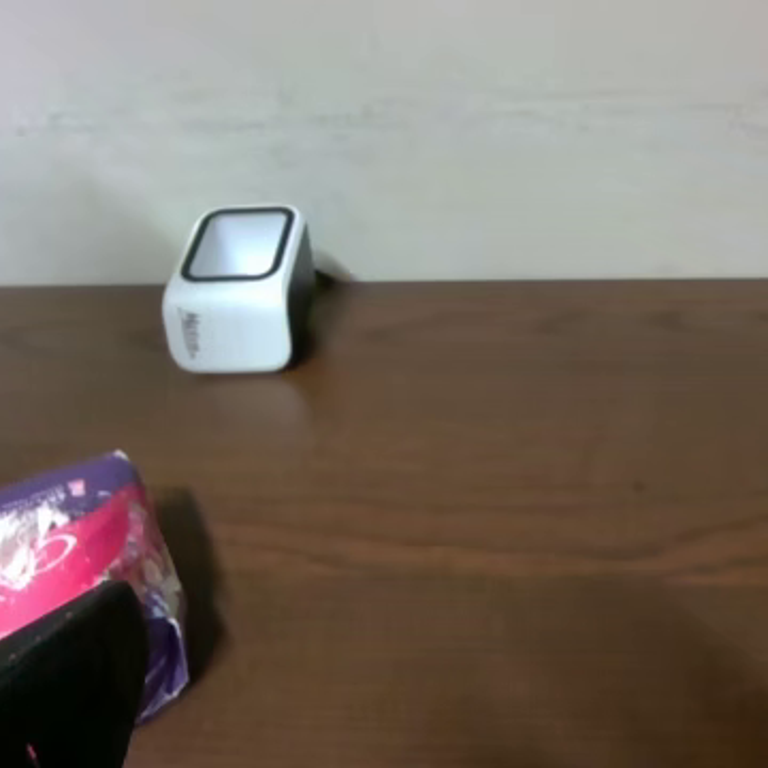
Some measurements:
Distance, please: fingertips to the white barcode scanner. (Unit: meters) Digits only. Answer: 0.42
